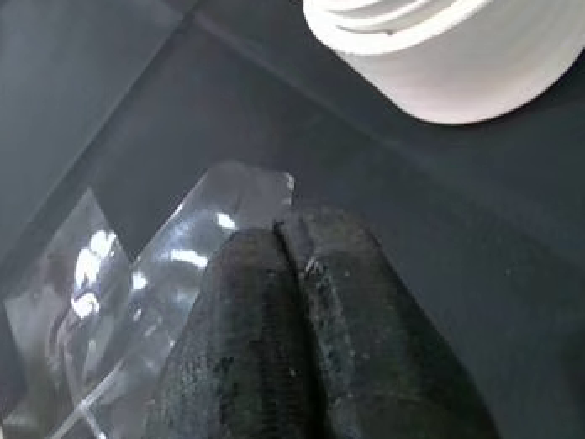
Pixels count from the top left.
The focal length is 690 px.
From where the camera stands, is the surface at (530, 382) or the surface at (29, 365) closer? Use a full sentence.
Between the surface at (530, 382) and the surface at (29, 365), the one closer to the camera is the surface at (530, 382).
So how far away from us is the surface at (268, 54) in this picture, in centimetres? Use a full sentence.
Measured from the camera, the surface at (268, 54) is 20.5 centimeters away.
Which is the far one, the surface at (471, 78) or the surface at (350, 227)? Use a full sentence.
Comparing how far the surface at (471, 78) and the surface at (350, 227) are from the camera, the farther is the surface at (471, 78).
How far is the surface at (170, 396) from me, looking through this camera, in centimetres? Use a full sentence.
The range from the camera to the surface at (170, 396) is 6.2 centimeters.
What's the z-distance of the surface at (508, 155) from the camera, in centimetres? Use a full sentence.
The estimated depth of the surface at (508, 155) from the camera is 14.3 centimeters.
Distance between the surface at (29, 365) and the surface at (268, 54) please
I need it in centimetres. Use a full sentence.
The surface at (29, 365) and the surface at (268, 54) are 12.4 centimeters apart.
